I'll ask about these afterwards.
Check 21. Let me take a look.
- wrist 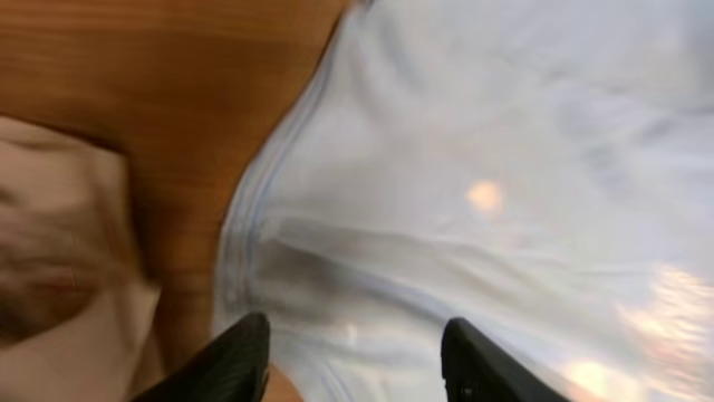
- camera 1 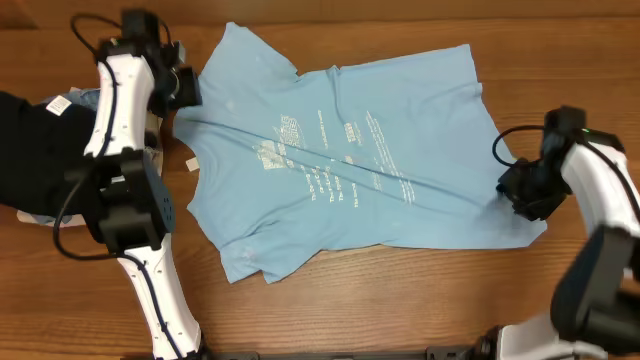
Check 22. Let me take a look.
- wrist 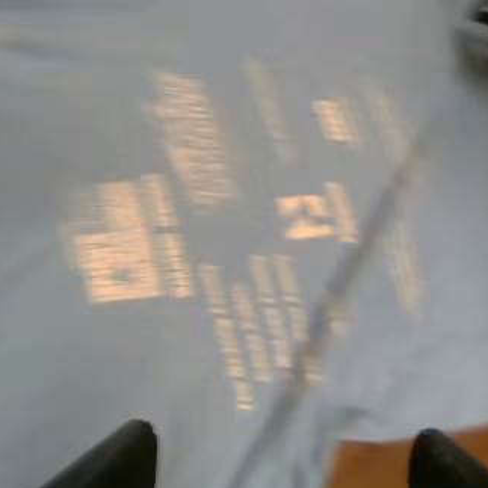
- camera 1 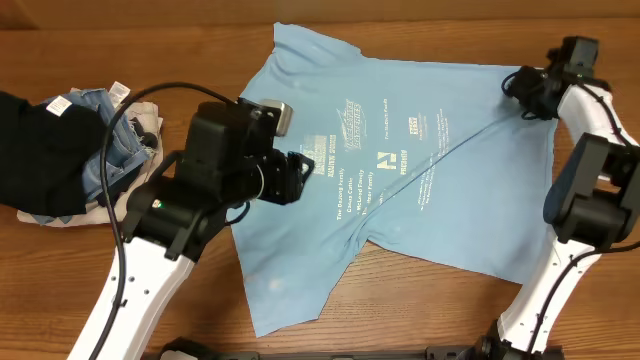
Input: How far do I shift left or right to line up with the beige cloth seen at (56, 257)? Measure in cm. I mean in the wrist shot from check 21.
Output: left 11.7 cm
